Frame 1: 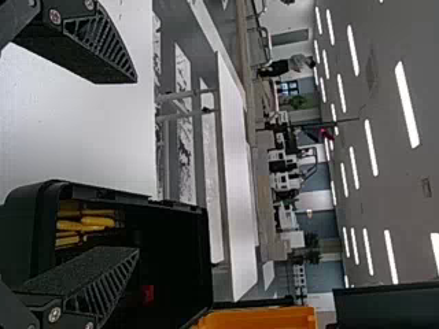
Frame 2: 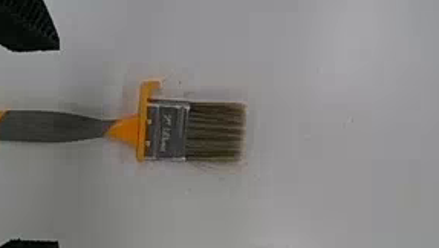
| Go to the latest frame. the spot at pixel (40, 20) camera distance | 0.18m. |
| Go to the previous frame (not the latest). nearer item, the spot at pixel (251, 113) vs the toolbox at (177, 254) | The toolbox at (177, 254). |
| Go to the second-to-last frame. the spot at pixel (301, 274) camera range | 9.97m. |
